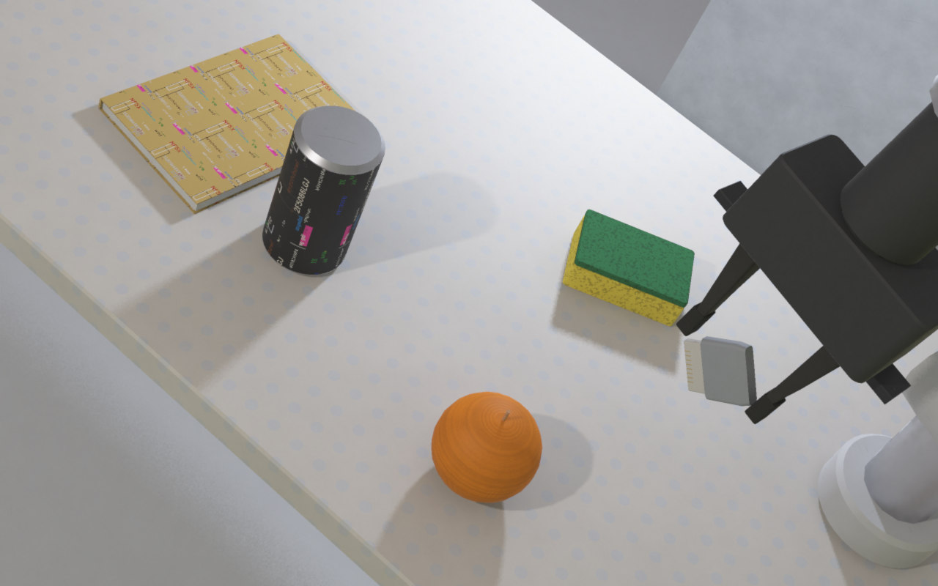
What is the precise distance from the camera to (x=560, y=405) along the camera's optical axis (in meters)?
0.992

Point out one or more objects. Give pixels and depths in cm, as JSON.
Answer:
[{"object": "book", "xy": [220, 119], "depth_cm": 104.7}, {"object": "can", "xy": [322, 189], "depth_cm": 91.6}]

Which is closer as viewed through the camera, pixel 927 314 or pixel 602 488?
pixel 927 314

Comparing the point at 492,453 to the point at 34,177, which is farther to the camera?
the point at 34,177

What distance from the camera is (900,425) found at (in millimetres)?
1095

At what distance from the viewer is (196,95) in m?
1.055

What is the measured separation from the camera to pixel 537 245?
42.92 inches

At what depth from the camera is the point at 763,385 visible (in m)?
1.073

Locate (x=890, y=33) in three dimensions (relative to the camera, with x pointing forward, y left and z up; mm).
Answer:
(2008, -647, 399)

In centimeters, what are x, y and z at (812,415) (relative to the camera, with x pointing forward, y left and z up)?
(106.9, -28.0, -10.0)

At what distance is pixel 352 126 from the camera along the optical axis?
3.049 feet

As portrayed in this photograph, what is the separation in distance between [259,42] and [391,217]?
20.2cm

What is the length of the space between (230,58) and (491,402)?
40.3 cm

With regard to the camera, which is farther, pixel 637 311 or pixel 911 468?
pixel 637 311

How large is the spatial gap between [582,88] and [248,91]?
13.11 inches

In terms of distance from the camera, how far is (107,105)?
1.018 metres

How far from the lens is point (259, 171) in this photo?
3.366 ft

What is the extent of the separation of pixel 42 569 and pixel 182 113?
2.641 feet
